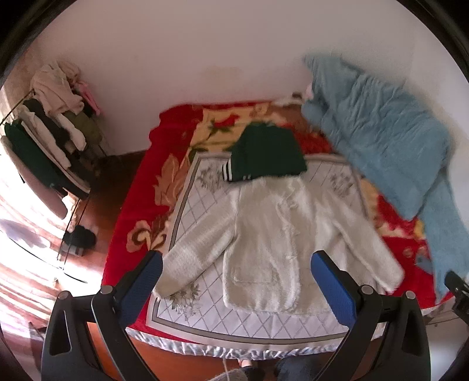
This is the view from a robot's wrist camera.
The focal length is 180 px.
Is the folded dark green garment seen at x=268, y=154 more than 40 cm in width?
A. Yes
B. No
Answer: B. No
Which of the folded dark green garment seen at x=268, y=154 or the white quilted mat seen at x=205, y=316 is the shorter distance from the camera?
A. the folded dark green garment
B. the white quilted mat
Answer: B. the white quilted mat
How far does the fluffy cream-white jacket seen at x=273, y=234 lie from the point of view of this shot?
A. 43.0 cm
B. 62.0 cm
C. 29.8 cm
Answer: B. 62.0 cm
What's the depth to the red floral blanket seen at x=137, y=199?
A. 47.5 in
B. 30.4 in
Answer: B. 30.4 in
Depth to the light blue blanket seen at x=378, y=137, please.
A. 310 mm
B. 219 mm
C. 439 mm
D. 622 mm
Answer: D. 622 mm
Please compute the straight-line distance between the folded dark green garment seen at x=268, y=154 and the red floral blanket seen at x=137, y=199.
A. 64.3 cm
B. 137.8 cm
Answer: A. 64.3 cm
